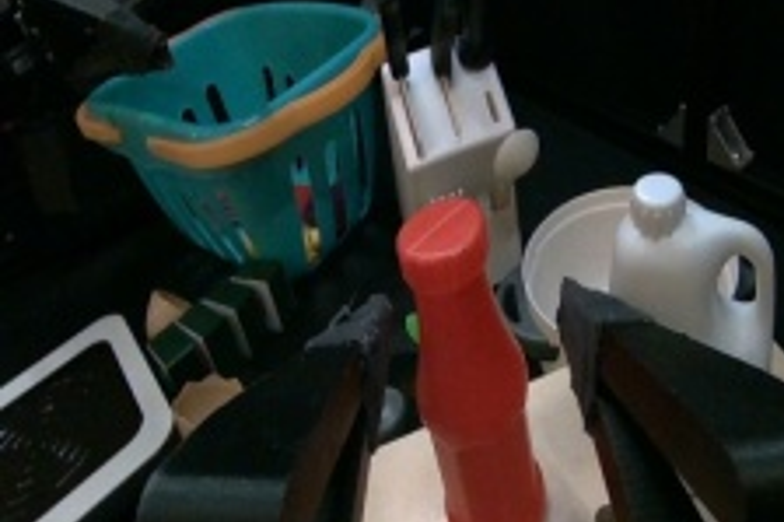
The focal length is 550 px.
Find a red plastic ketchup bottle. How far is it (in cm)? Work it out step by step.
Pixel: (470, 369)
Opposite edges: (419, 387), (527, 372)
Apparent span = sqrt((527 - 419)^2 + (387 - 372)^2) = 109 px
Actual span ≈ 2.6 cm
Distance = focal length * actual span / apparent span = 550 * 2.6 / 109 = 13.1 cm
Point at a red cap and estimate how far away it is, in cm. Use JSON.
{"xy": [442, 243], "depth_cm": 11.5}
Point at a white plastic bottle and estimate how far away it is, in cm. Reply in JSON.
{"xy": [673, 257], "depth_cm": 12.3}
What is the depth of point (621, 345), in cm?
10.6
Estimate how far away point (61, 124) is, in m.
0.55
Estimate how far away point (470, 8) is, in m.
0.31
